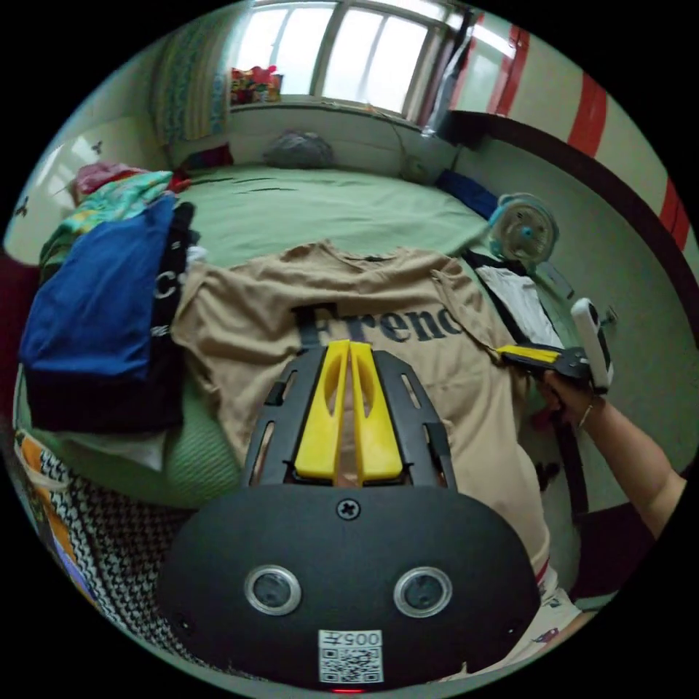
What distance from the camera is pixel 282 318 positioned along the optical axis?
28.6 cm

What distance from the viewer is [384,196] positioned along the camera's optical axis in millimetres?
743

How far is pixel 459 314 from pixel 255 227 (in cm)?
51.0

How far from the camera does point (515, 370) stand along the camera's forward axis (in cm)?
33.1

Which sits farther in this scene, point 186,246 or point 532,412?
point 532,412

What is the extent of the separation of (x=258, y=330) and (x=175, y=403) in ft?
0.501

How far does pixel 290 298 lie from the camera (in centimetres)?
30.0

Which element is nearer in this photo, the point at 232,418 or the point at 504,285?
the point at 232,418

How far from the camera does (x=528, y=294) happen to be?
18.62 inches

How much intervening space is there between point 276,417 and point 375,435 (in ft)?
0.129

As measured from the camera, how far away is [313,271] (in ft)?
1.146

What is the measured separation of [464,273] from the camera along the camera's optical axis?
0.436 metres

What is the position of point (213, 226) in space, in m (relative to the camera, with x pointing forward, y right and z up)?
(0.404, -0.372, 0.339)

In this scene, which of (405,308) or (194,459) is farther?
(405,308)

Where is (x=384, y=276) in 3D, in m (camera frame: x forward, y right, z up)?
(0.365, 0.057, 0.145)

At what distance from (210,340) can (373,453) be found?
0.917ft

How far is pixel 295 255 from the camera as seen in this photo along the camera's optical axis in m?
0.367
